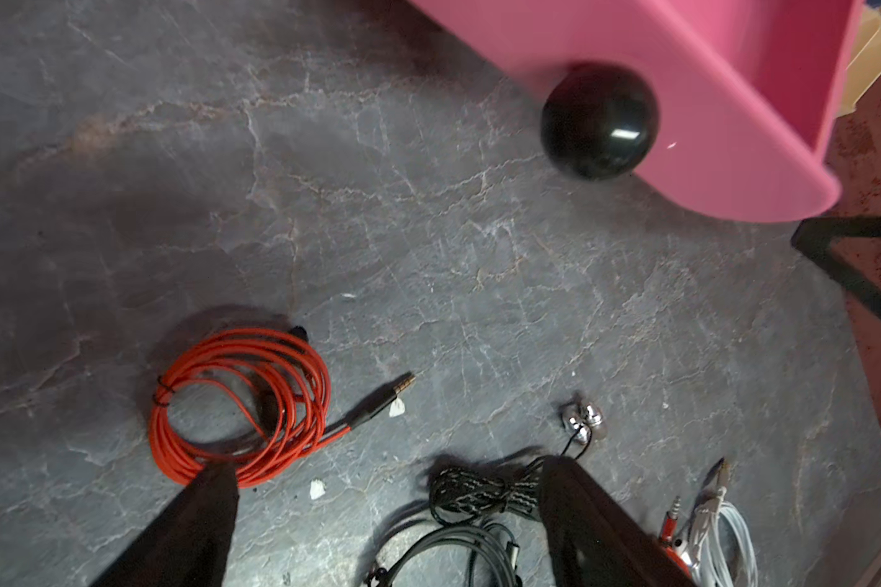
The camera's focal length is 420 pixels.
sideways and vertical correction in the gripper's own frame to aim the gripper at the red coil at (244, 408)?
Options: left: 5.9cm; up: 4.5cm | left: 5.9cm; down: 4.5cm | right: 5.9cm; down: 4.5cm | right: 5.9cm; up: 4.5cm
left: 5.9cm; down: 4.5cm
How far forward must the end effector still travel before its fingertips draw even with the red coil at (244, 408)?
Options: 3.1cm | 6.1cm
6.1cm
